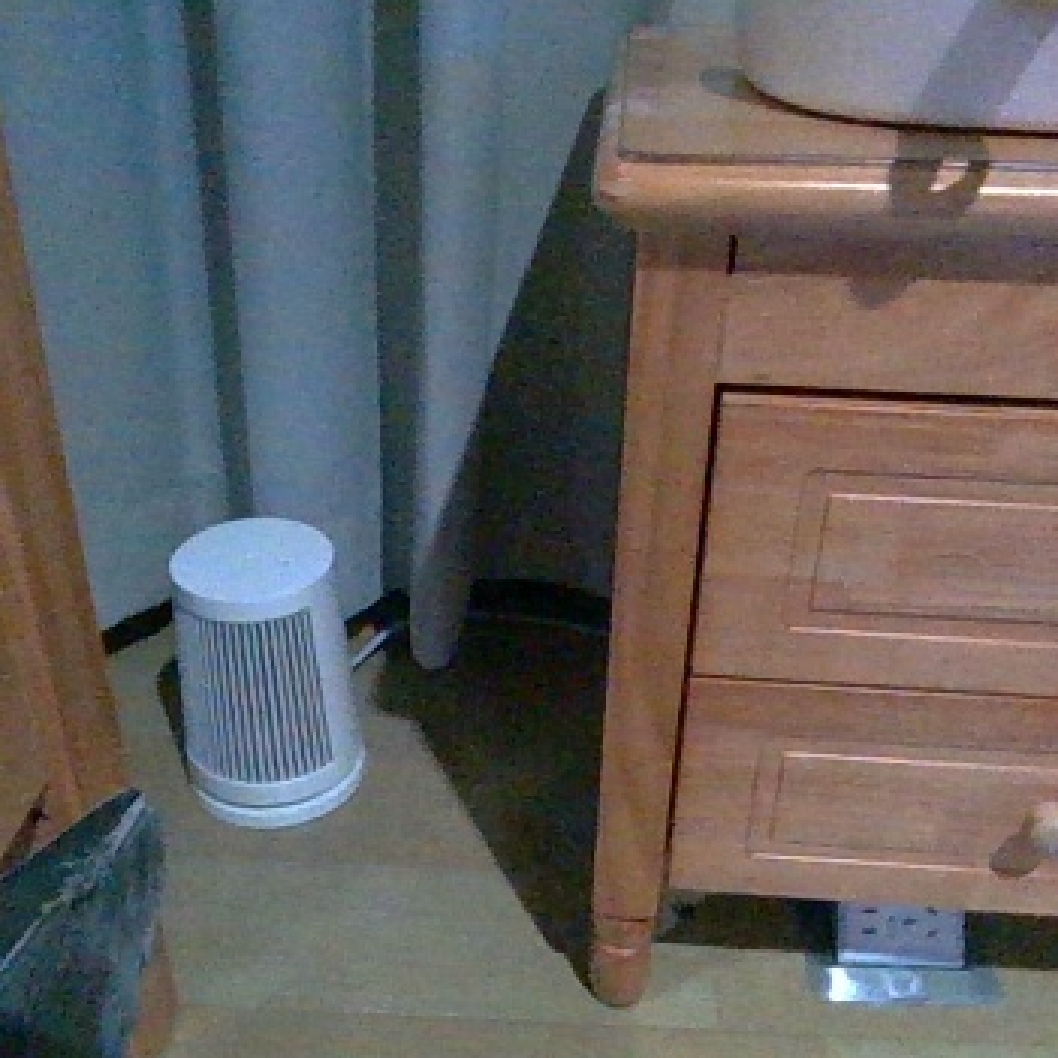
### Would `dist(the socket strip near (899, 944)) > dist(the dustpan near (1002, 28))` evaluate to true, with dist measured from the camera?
Yes

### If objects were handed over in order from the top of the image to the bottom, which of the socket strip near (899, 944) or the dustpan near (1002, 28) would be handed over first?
The dustpan

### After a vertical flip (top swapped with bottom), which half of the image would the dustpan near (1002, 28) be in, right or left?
Right

